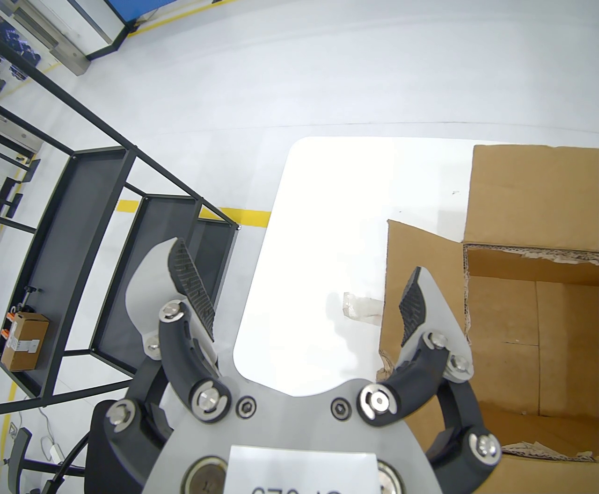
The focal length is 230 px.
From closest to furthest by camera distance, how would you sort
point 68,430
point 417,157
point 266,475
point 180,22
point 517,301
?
point 266,475, point 517,301, point 417,157, point 68,430, point 180,22

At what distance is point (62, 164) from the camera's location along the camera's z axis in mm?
2062

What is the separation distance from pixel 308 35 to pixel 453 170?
1.855 metres

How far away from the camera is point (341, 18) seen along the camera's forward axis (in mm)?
1561

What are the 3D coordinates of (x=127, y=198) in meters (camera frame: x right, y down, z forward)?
(-1.231, -0.399, 1.643)

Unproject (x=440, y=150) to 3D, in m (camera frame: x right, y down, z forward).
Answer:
(0.329, -0.221, 0.478)

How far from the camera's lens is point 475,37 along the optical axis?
47.82 inches

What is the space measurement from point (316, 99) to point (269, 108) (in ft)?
1.046

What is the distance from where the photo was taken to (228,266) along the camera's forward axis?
1.233 metres

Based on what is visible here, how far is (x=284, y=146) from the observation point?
1354mm

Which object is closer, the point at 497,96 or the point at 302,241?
the point at 302,241

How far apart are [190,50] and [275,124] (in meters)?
1.434

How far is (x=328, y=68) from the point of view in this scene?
144.6 cm

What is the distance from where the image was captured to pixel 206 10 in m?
2.108

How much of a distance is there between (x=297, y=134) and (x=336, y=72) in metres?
0.527

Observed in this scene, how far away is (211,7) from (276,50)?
129.3 cm

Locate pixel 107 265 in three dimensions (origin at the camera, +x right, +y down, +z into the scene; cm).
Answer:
(-127.6, 9.7, 151.6)

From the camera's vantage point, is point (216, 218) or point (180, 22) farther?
point (180, 22)

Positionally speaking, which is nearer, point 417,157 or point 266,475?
point 266,475

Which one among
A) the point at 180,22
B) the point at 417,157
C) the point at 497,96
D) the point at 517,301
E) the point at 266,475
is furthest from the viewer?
the point at 180,22

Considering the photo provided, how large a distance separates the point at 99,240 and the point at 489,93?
186.9 cm

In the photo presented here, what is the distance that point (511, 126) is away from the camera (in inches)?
40.10

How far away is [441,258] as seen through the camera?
254 millimetres
